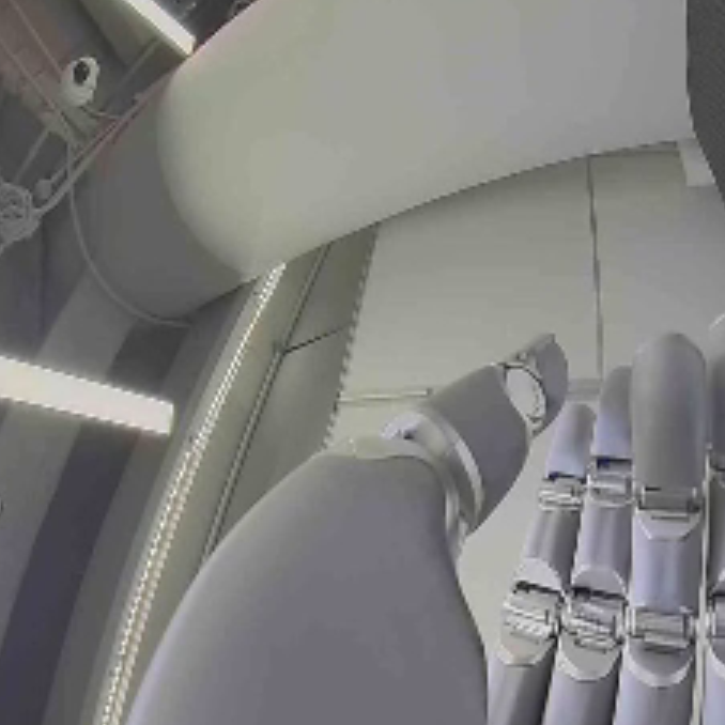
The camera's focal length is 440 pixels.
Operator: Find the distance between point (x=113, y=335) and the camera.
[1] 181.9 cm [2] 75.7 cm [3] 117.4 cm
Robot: 1
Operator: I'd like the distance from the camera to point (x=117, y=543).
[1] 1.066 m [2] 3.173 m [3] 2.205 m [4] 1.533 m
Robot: 4
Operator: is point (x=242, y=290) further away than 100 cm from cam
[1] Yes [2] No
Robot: 1
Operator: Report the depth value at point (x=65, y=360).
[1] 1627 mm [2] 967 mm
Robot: 1
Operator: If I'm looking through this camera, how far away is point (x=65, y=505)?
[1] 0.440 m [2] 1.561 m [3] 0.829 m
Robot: 2
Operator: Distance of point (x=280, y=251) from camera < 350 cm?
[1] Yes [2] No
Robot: 1
